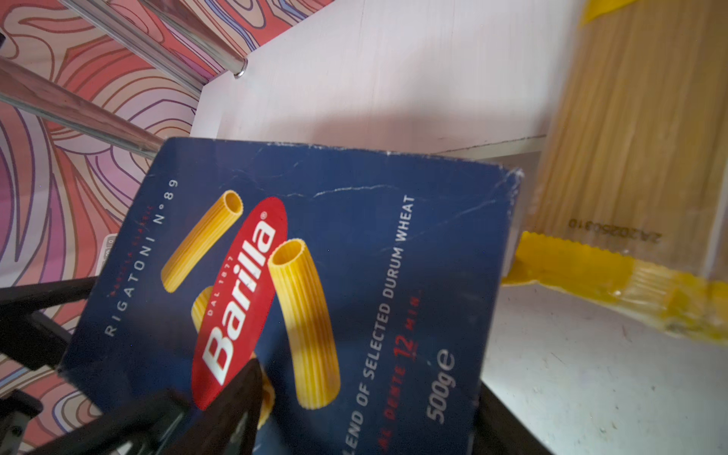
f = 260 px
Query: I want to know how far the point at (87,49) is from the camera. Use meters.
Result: It's about 0.500 m away.
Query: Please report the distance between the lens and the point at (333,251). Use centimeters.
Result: About 9.9 cm.
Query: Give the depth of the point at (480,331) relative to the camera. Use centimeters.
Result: Somewhere near 7.3 cm.
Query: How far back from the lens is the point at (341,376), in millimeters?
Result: 85 mm or so.
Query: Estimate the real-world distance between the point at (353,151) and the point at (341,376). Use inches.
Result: Estimated: 3.2 in.
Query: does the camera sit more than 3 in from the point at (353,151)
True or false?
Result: True
